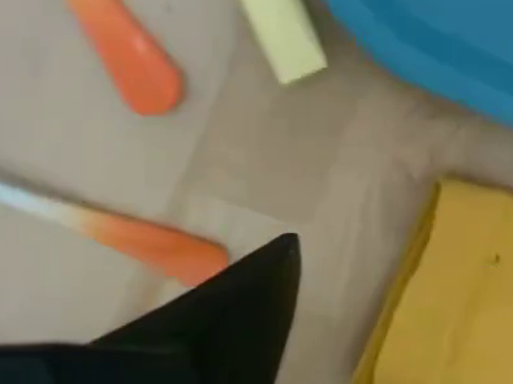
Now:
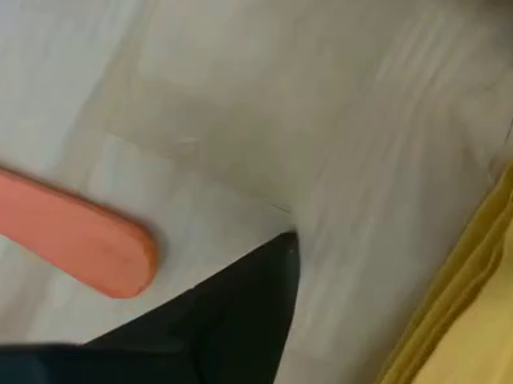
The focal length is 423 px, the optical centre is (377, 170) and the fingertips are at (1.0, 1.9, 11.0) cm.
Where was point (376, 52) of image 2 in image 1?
[343, 129]
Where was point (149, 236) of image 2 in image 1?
[218, 248]
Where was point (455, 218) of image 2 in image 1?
[408, 217]
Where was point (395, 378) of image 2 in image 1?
[380, 328]
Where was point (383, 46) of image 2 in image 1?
[346, 124]
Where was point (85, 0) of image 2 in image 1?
[179, 122]
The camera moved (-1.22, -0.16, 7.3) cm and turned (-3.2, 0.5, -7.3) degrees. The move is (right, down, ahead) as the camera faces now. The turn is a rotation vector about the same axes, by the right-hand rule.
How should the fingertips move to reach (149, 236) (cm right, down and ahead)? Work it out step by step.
Match in image 1: (218, 248)
Lens distortion: small
Corrected for the turn = (218, 248) rotated by (3.2, -0.5, 7.3) degrees = (208, 203)
Shift in x = 208 - 149 = 59 px
Pixels from centre = 208 - 377 = -169 px
Depth = (focal length · move right - pixels from centre · move ahead) / shift = (423 · (-1.22) - (-169) · 7.3) / 59 = (-516.06 - (-1233.7)) / 59 = 717.64 / 59 = 12.2 cm
Right of the camera = (x - centre x) · depth / focal length = (149 - 377) · 12.2 / 423 = -6.6 cm
Down from the camera = (y - centre y) · depth / focal length = (236 - 170) · 12.2 / 423 = 1.9 cm
From the fingertips = (right, down, depth) - fingertips = (-6.6, 1.9, 12.2) - (1.0, 1.9, 11.0) = (-7.6, 0.0, 1.2) cm
Would closing now pinch that exact spot? no
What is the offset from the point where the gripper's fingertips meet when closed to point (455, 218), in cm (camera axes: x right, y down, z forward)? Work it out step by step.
Match in image 1: (408, 217)
Lens distortion: small
Corrected for the turn = (408, 217) rotated by (3.2, -0.5, 7.3) degrees = (399, 197)
Shift in x = 399 - 455 = -56 px
Pixels from centre = 399 - 377 = 22 px
Depth = (focal length · move right - pixels from centre · move ahead) / shift = (423 · (-1.22) - 22 · 7.3) / (-56) = (-516.06 - 160.6) / (-56) = -676.66 / (-56) = 12.1 cm
Right of the camera = (x - centre x) · depth / focal length = (455 - 377) · 12.1 / 423 = 2.2 cm
Down from the camera = (y - centre y) · depth / focal length = (218 - 170) · 12.1 / 423 = 1.4 cm
From the fingertips = (right, down, depth) - fingertips = (2.2, 1.4, 12.1) - (1.0, 1.9, 11.0) = (1.2, -0.5, 1.1) cm
Would closing now pinch that exact spot? maybe
